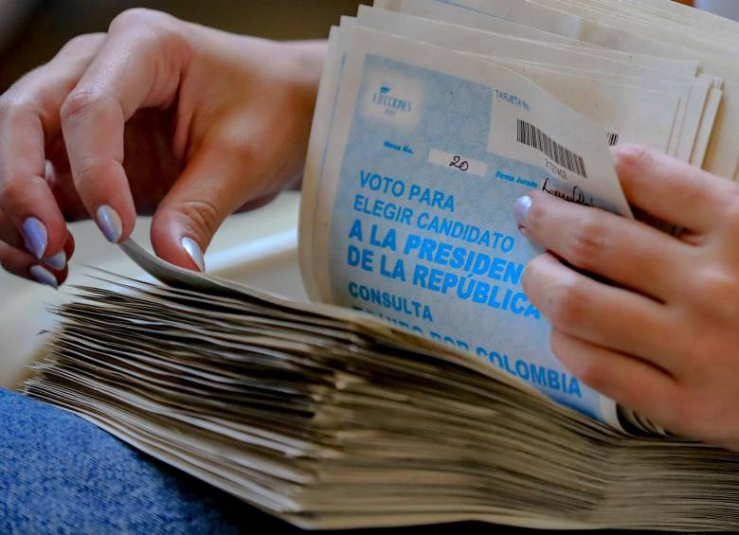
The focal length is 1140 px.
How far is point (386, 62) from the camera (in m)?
0.420
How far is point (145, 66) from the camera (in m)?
0.480
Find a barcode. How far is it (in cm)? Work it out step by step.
Position in the image: (549, 148)
Opposite edges: (518, 127), (586, 174)
Size in the image = √((586 − 518)² + (174 − 127)²) = 83 px
True size ≈ 2.7 cm
Distance = focal length × true size ÷ size in the image = 1140 × 2.7 ÷ 83 = 37.1 cm
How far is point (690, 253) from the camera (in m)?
0.350
